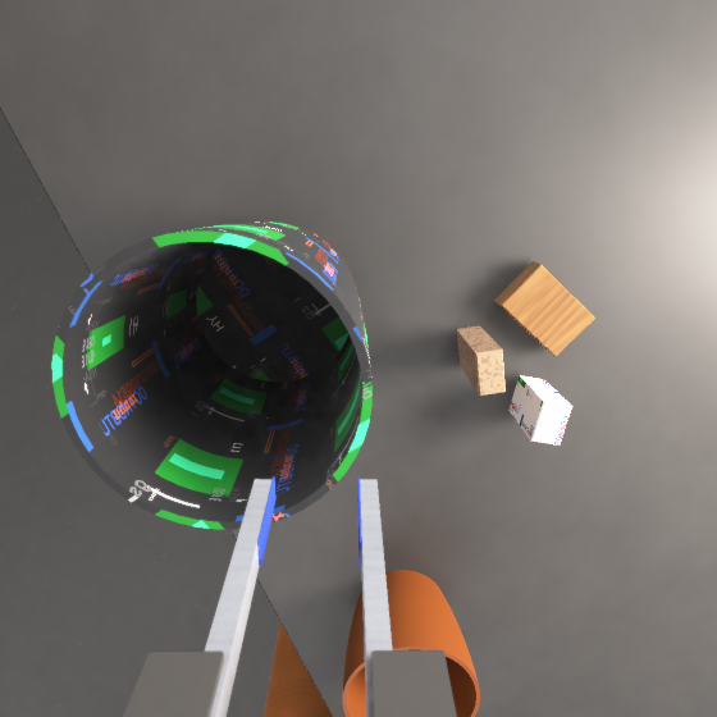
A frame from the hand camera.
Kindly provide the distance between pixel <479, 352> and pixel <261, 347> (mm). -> 156 mm
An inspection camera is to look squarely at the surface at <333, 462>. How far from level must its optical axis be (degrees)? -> 1°
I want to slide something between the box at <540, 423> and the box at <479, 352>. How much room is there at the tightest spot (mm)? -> 30 mm
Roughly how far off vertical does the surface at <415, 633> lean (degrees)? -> 2°
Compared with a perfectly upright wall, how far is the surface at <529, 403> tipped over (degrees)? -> 0°
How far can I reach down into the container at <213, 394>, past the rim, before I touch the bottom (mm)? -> 167 mm
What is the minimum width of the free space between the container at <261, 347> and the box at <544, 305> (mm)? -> 97 mm
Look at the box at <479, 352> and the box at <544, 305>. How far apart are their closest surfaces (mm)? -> 20 mm
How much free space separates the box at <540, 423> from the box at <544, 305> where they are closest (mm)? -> 23 mm
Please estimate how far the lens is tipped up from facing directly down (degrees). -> 17°
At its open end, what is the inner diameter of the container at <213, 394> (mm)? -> 120 mm
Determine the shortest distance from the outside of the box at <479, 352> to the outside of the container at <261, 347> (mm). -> 71 mm
